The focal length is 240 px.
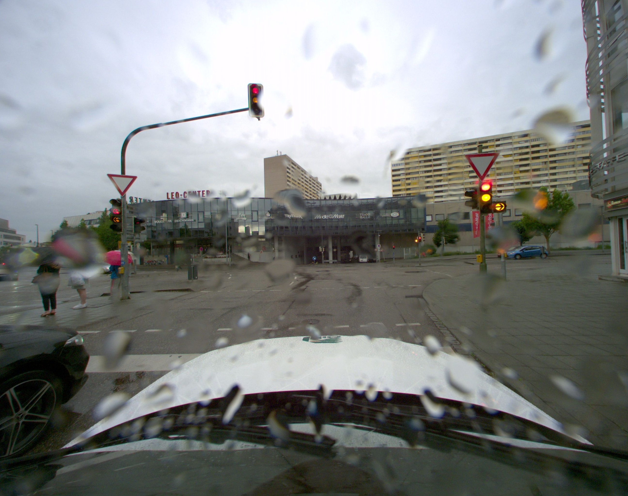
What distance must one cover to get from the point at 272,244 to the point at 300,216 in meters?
7.54

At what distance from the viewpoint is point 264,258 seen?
48981 mm

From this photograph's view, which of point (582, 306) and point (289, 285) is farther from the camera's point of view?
point (289, 285)

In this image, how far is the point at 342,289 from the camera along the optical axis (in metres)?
9.02

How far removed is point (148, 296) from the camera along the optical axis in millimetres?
8616

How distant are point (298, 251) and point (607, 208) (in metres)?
50.3

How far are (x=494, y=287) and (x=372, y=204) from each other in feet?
133

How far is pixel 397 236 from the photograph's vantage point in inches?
2109

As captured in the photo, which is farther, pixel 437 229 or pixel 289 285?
pixel 437 229

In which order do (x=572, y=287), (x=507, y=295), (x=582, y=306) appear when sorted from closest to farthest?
(x=582, y=306) < (x=507, y=295) < (x=572, y=287)

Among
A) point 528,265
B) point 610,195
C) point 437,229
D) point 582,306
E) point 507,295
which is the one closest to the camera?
point 582,306

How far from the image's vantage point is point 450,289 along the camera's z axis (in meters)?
8.11

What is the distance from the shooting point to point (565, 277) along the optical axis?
972 cm

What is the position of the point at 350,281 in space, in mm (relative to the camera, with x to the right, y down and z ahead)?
(1808, 1629, 11660)

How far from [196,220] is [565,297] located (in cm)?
4644

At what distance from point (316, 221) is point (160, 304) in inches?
1591

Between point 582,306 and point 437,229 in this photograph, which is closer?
point 582,306

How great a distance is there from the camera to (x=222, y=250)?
49.3 metres

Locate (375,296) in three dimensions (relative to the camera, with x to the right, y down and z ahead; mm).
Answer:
(1964, 1522, 7520)

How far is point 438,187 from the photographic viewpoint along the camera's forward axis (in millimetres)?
6620

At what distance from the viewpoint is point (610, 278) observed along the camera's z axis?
8442 mm

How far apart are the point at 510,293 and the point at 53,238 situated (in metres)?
103

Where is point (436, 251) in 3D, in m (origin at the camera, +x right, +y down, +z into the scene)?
(23.53, 0.59, 44.84)
